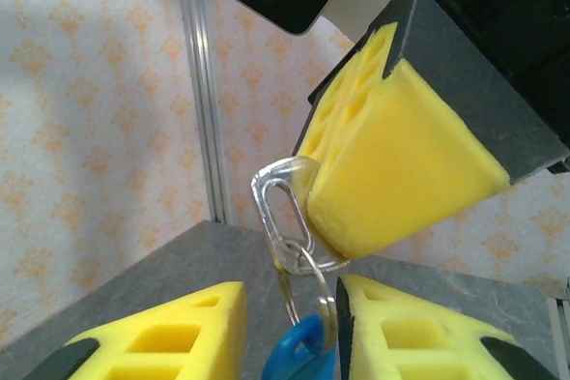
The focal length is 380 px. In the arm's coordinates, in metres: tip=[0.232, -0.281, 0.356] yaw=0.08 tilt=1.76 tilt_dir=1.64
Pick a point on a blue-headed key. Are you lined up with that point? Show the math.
Blue-headed key: pixel (298, 357)
Going straight down, the gripper lands at: (293, 296)
Error right in the image ≈ 0.000 m
Error up in the image ≈ -0.014 m
Image right, in the arm's axes = (cos(yaw), sin(yaw)) = (cos(0.08), sin(0.08)) = (0.997, 0.080)
Image up, in the arm's axes = (-sin(yaw), cos(yaw)) = (-0.080, 0.997)
Move = error right × image right + error up × image up = 0.000 × (0.997, 0.080) + (-0.014) × (-0.080, 0.997) = (0.001, -0.014) m
Target = tip + move = (0.232, -0.281) + (0.001, -0.014) = (0.233, -0.295) m
Distance to move = √(0.001² + (-0.014)²) = 0.014 m
Lined up (within 0.02 m)? 0.014 < 0.02, so yes
